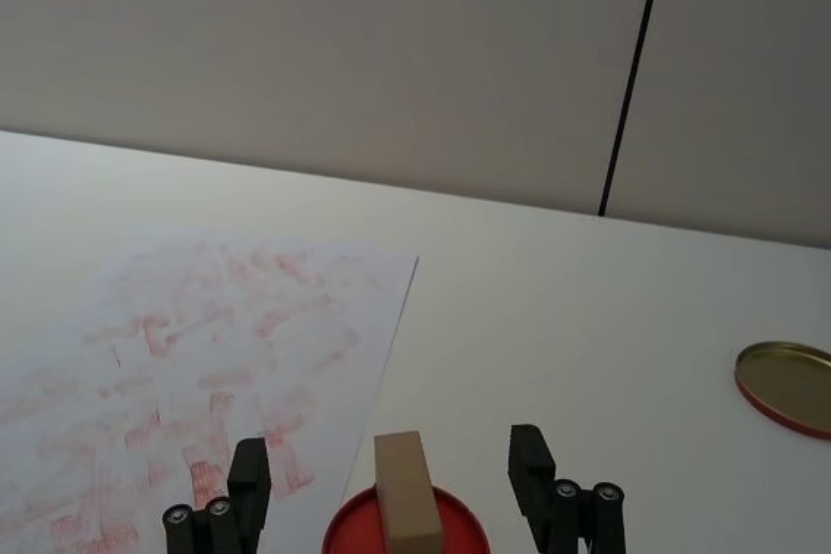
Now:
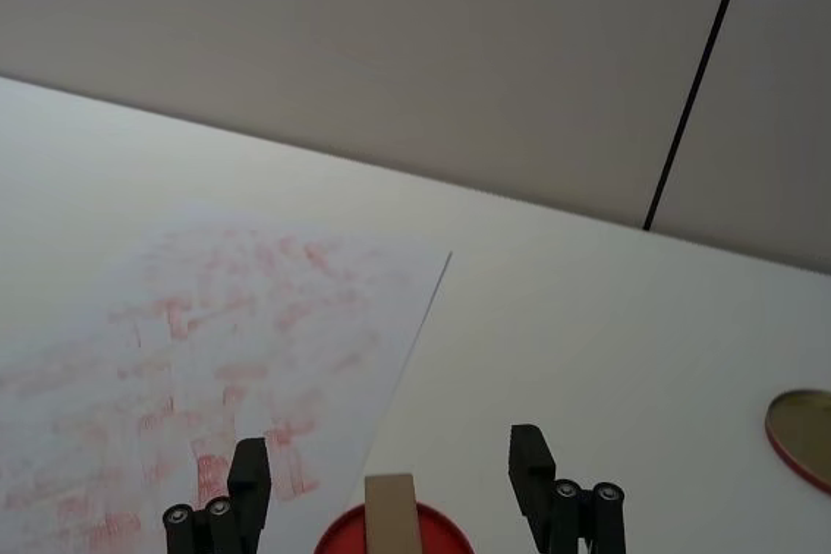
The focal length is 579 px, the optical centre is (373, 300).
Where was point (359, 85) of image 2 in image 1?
[316, 101]
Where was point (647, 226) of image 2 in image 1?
[601, 212]
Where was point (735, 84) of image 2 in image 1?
[667, 71]
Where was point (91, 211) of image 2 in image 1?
[57, 242]
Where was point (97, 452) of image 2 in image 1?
[86, 469]
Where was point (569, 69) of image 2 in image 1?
[514, 69]
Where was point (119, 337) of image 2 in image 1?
[98, 358]
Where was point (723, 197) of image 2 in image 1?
[669, 177]
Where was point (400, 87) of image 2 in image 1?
[356, 99]
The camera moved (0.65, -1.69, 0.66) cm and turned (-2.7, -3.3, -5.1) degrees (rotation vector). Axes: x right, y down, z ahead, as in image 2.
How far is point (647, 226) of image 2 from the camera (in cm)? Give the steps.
In image 1: (601, 212)
Lens distortion: small
With the camera's turn undone = (601, 212) rotated by (2.7, 3.3, 5.1) degrees = (651, 204)
Shift in y = 204 - 226 = -22 px
Pixels from centre = 204 - 300 = -96 px
Depth = (focal length · move down - pixels from centre · move ahead) / shift = (579 · (-1.69) - (-96) · 0.66) / (-22) = (-978.51 - (-63.36)) / (-22) = -915.15 / (-22) = 41.6 cm
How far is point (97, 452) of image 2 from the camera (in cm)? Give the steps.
In image 1: (86, 469)
Lens distortion: small
With the camera's turn undone = (86, 469) rotated by (2.7, 3.3, 5.1) degrees = (117, 412)
Shift in y = 412 - 452 = -40 px
Pixels from centre = 412 - 300 = 112 px
Depth = (focal length · move down - pixels from centre · move ahead) / shift = (579 · (-1.69) - 112 · 0.66) / (-40) = (-978.51 - 73.92) / (-40) = -1052.43 / (-40) = 26.3 cm
